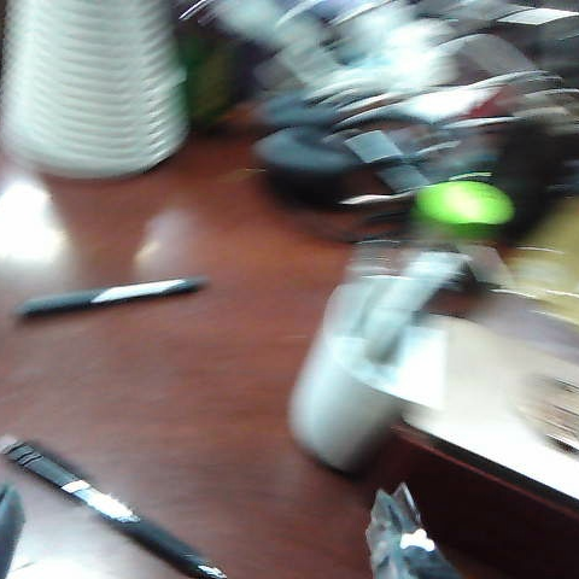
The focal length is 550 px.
Operator: How far does the hand have to reach forward to get level with the pen holder seen at (341, 415)? Use a full sentence.
Robot: The forward offset of the pen holder seen at (341, 415) from the gripper's fingertips along the approach axis is 16.8 cm.
Operator: Say whether the arm needs to shift left or right to align with the pen holder seen at (341, 415). Use a full sentence.
Robot: Aligning the TCP with the pen holder seen at (341, 415) requires a shift to the right.
